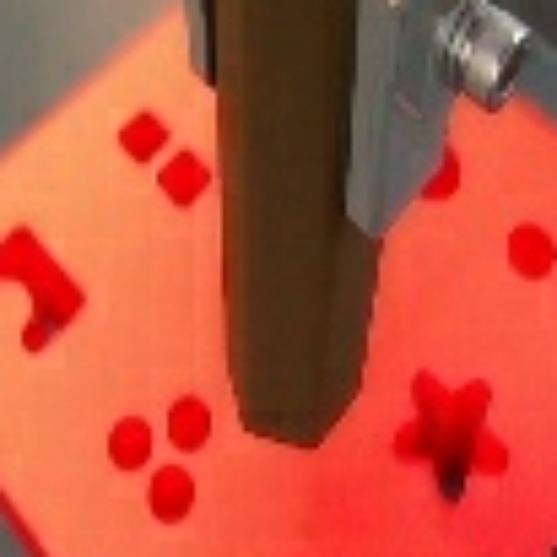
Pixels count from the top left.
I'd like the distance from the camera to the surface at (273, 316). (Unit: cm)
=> It's 16.5 centimeters away.
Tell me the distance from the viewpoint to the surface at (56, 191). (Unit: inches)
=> 12.9 inches, roughly.
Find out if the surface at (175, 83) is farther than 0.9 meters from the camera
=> no
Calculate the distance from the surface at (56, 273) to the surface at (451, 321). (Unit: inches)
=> ~5.7 inches
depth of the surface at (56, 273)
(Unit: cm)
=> Around 31.0 centimeters.
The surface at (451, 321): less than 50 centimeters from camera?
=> yes
